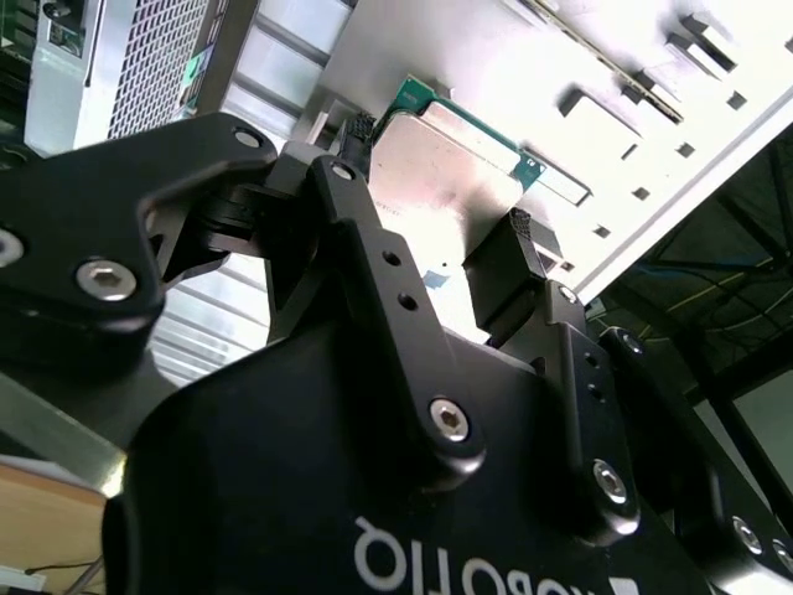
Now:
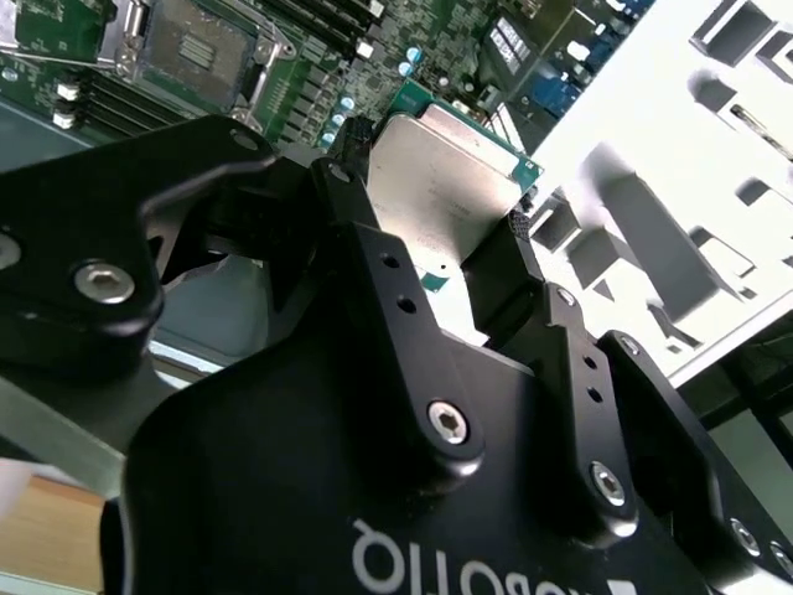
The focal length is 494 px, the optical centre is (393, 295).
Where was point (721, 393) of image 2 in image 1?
[683, 381]
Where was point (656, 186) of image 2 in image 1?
[462, 94]
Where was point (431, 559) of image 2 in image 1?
on the gripper
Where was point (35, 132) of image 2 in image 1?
out of view
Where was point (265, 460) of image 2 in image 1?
on the gripper
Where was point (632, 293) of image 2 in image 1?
hidden
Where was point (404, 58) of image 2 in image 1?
out of view
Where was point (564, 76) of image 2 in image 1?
out of view
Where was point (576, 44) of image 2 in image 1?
out of view
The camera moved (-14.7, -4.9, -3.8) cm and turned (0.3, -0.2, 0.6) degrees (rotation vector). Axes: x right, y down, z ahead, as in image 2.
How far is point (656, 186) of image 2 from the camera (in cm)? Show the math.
In image 1: (462, 94)
Lens distortion: small
Without the rotation = (462, 94) rotated by (-0.3, 0.2, -0.6) degrees = (462, 96)
Shift in x = 462 - 656 = -194 px
Pixels from centre = 462 - 393 = 69 px
Depth = (focal length * move right - pixels from centre * move ahead) / shift = (494 * (-14.7) - 69 * (-3.8)) / (-194) = (-7261.8 - (-262.2)) / (-194) = -6999.6 / (-194) = 36.1 cm
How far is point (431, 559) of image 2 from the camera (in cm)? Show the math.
In image 1: it moves with the camera, so can't triangulate
Depth by eye: about 6.1 cm
